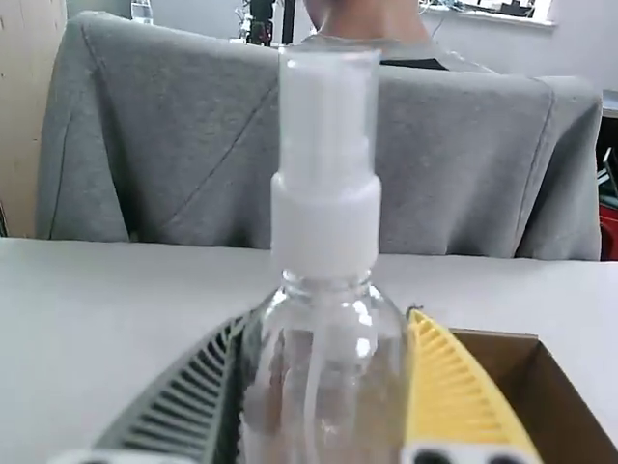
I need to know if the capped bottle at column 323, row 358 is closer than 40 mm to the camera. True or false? false
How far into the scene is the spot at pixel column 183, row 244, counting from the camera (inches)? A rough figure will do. Close to 16 in.
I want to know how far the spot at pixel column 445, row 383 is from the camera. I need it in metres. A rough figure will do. Approximately 0.09 m.
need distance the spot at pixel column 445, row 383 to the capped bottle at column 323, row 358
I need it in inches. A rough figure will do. Straight line: 1 in.
